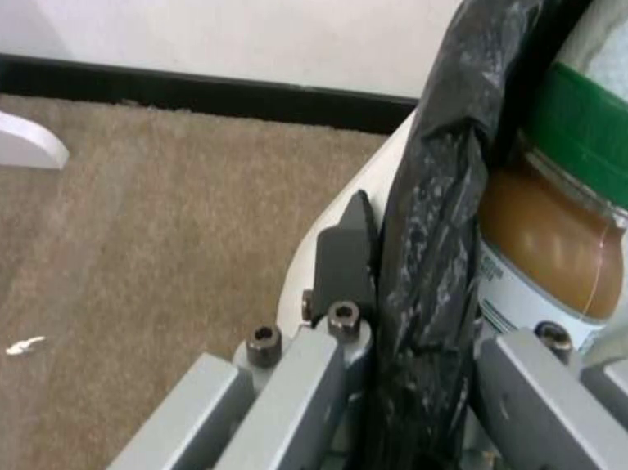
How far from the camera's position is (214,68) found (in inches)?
22.33

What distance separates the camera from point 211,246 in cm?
49.5

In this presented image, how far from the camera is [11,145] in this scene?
525mm

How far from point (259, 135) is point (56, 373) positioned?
0.325 metres

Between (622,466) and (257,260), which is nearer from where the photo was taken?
(622,466)

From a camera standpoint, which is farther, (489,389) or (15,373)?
(15,373)

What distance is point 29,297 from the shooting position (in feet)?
1.501

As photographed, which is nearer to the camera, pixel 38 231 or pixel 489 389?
pixel 489 389

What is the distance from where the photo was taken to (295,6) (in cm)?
50.0

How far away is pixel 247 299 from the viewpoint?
463mm

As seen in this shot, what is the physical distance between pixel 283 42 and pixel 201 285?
0.855ft

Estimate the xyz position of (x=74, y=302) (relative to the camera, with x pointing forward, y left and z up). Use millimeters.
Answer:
(457, 261, -55)

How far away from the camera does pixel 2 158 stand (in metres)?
0.535

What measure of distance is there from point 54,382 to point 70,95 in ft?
1.099

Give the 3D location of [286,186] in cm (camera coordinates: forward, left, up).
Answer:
(54.3, 3.5, 4.9)

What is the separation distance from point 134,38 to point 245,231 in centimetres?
25.5

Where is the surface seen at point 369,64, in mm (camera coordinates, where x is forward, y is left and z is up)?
(540, -78, 176)

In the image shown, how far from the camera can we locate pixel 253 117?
1.957 ft

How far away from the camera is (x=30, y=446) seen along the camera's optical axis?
0.389 metres

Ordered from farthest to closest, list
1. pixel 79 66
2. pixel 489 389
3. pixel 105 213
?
pixel 79 66, pixel 105 213, pixel 489 389

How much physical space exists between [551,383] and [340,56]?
0.507 metres

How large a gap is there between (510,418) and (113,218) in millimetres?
518

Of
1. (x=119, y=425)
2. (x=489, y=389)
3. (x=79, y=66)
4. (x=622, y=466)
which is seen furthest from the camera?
(x=79, y=66)
